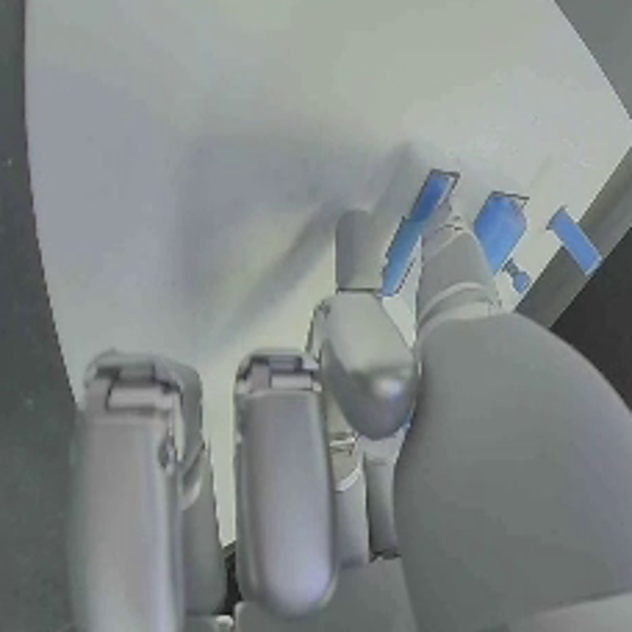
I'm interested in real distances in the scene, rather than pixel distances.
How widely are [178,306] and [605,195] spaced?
38.7cm

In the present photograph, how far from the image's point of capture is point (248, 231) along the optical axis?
0.381 ft

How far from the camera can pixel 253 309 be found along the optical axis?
0.140m

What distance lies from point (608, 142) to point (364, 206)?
0.226m

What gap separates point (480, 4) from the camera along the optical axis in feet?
0.319

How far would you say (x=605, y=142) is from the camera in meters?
0.210

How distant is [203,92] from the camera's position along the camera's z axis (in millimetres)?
83

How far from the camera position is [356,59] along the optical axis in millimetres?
95

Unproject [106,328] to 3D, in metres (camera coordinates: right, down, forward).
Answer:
(-0.065, 0.002, 0.109)

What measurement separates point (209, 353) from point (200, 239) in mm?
45

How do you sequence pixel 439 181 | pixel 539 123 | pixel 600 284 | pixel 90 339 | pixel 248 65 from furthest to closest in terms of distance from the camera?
pixel 600 284 > pixel 539 123 > pixel 439 181 > pixel 90 339 > pixel 248 65

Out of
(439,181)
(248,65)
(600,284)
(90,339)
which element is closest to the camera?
(248,65)

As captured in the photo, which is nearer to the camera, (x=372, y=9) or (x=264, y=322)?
(x=372, y=9)

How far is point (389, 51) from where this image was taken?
97 mm

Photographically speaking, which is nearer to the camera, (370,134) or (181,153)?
(181,153)

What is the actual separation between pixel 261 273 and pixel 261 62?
0.059 meters

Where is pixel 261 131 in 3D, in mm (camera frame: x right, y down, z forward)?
(-16, -39, 97)

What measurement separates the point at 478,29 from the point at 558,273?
0.383m

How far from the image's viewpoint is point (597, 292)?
0.616 metres

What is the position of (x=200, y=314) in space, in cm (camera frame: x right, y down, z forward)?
(-3.9, -0.1, 12.8)

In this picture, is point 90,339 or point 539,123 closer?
point 90,339

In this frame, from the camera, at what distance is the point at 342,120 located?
0.107m

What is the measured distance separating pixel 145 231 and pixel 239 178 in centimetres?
2.8
